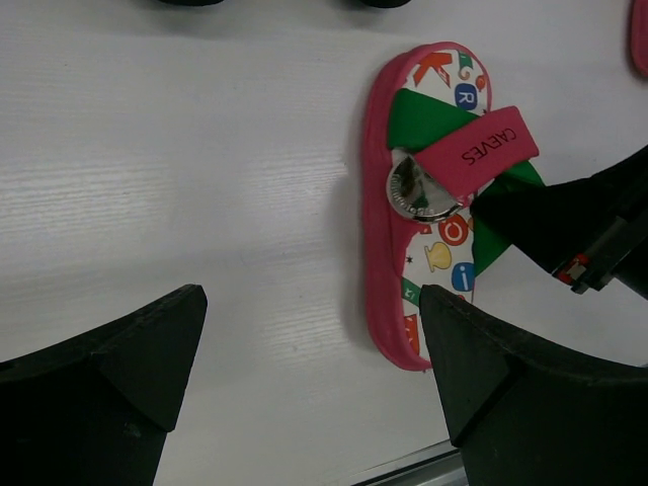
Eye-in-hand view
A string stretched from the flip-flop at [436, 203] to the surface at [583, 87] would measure 282 mm.
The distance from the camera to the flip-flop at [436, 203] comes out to 255 mm.
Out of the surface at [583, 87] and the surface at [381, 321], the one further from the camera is the surface at [583, 87].
